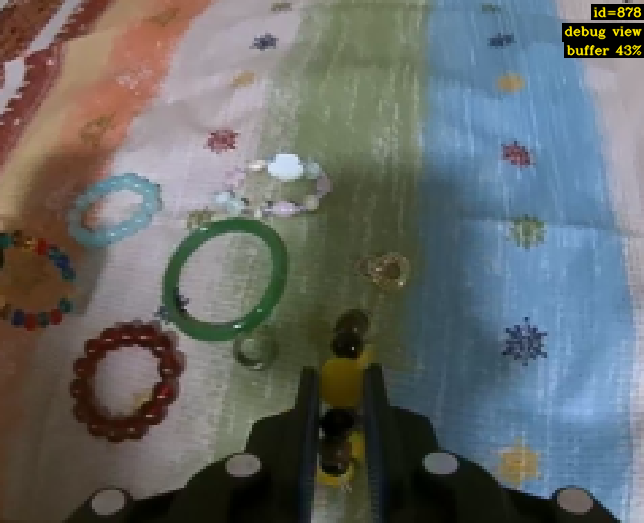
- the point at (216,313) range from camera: 9.0 inches.
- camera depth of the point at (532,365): 7.3 inches.
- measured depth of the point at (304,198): 9.9 inches.
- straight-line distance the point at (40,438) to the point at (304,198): 8.7 inches.
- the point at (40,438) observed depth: 8.3 inches.
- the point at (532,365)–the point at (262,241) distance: 6.2 inches.
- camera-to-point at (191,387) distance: 8.4 inches.
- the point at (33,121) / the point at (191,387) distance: 13.9 inches.
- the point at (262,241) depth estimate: 9.6 inches.
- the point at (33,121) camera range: 14.5 inches.
